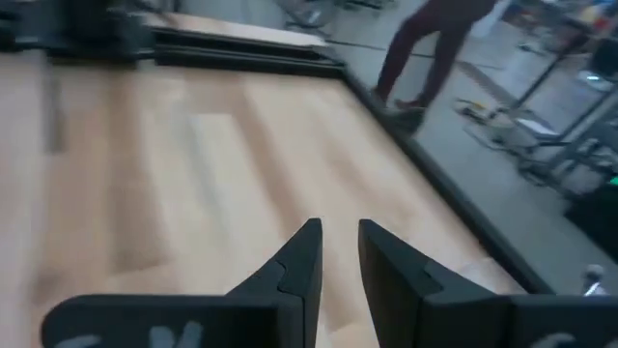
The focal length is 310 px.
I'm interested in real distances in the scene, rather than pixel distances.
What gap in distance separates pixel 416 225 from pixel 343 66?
0.324 meters

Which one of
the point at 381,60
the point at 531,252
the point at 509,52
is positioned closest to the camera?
the point at 531,252

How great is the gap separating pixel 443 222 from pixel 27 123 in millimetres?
429

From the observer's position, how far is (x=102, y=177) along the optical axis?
262 mm

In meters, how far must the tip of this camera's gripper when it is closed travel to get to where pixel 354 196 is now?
0.243

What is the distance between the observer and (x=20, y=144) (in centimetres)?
25.8

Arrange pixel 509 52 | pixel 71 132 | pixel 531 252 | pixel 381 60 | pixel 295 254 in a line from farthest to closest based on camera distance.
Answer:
pixel 509 52 > pixel 381 60 > pixel 531 252 > pixel 71 132 > pixel 295 254

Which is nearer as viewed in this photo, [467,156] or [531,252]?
[531,252]

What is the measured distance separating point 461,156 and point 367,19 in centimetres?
245.4

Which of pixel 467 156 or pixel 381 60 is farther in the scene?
pixel 381 60

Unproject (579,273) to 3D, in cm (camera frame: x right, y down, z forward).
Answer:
(155.7, 56.2, 179.2)

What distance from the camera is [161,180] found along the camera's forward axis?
0.279 meters

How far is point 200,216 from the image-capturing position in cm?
26.6

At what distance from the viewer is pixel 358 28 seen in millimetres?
3567

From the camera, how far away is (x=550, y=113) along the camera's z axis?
3189 mm

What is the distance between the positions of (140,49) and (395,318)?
0.417 meters

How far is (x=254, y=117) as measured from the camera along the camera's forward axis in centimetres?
39.1

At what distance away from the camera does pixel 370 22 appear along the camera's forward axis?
391.1 cm

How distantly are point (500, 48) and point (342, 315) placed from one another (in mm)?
5014

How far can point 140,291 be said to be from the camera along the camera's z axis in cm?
21.0

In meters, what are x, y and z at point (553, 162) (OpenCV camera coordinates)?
(1.981, -0.102, 2.523)

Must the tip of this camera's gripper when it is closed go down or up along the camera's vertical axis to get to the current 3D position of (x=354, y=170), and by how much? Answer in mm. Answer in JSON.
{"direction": "up", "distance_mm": 24}

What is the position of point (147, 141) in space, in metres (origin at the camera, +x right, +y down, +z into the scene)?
(-0.159, -0.033, 0.306)

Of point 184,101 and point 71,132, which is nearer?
point 71,132

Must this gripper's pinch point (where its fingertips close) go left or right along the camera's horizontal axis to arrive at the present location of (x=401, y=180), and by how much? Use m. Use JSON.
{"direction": "right", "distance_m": 0.105}

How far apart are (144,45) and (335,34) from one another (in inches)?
123.89

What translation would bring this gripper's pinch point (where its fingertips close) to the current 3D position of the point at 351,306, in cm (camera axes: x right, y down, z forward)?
(2.3, 8.7, 14.3)
